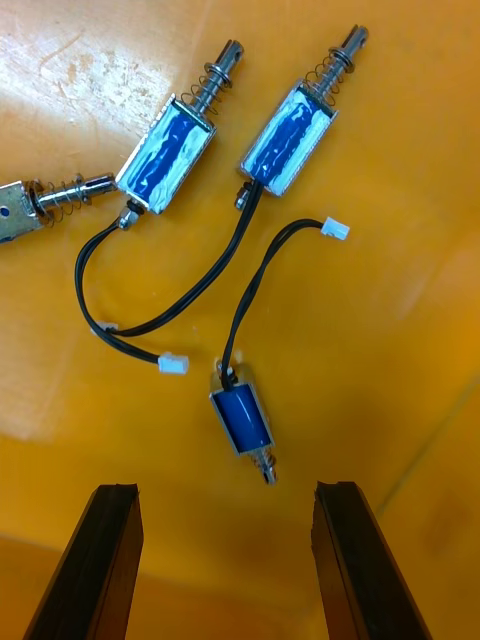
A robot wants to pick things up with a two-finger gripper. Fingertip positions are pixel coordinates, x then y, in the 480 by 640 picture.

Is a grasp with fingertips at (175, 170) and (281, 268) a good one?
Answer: Yes

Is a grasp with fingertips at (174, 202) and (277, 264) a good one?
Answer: Yes

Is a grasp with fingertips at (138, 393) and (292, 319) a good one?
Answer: No

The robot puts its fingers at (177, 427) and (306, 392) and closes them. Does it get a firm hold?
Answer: Yes

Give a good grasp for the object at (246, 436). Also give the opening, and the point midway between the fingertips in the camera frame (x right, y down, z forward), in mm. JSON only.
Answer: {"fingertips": [[195, 427], [290, 396]], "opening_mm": 38, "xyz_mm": [5, 39, 151]}

